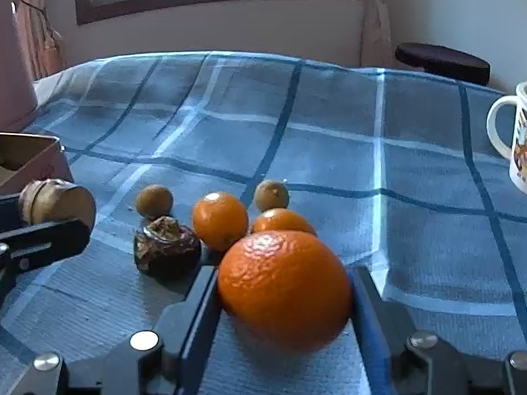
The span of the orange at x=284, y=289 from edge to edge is 44 millimetres.
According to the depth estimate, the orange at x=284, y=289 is 95 millimetres from the camera.
